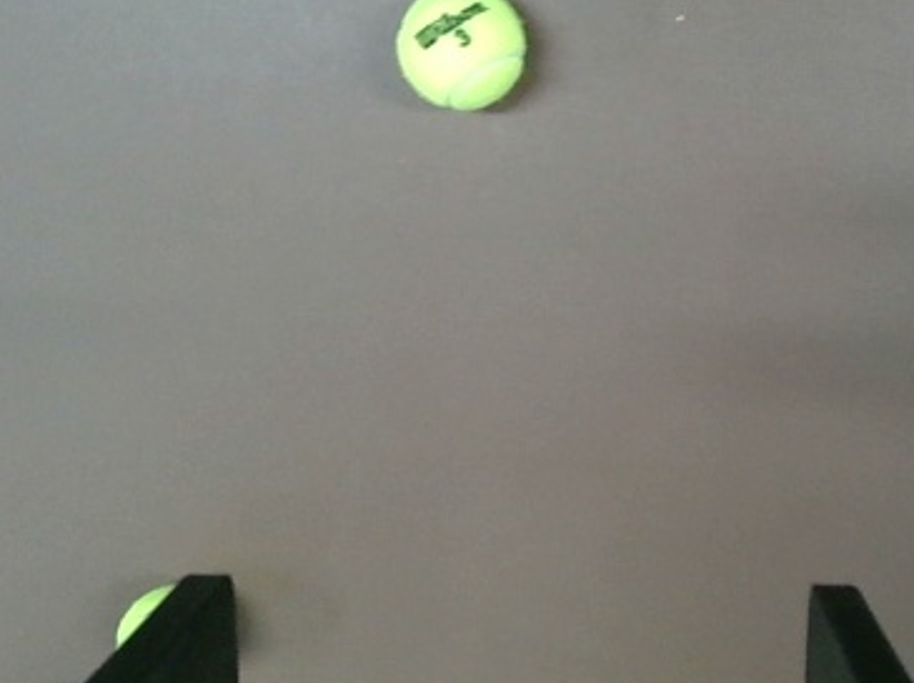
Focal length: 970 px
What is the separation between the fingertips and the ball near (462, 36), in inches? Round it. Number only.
15

